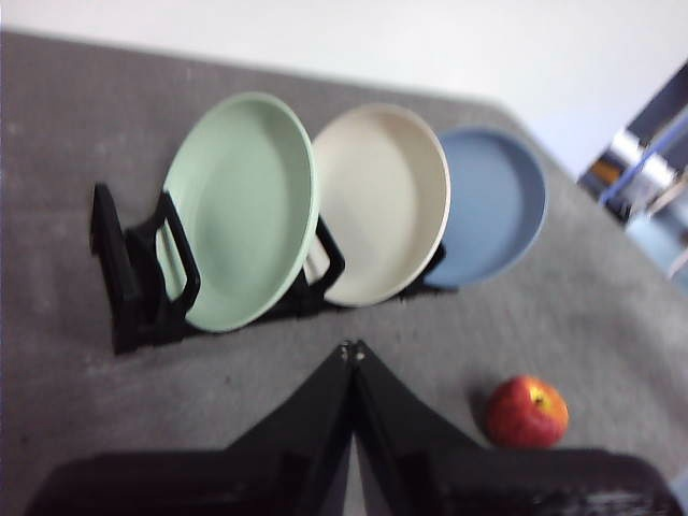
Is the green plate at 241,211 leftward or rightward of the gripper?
left
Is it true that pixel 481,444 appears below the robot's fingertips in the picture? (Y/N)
Y
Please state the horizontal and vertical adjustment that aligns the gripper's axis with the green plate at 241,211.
9.6 cm left / 3.8 cm down
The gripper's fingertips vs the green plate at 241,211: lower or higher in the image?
lower
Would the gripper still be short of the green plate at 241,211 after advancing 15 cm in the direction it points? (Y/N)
Y
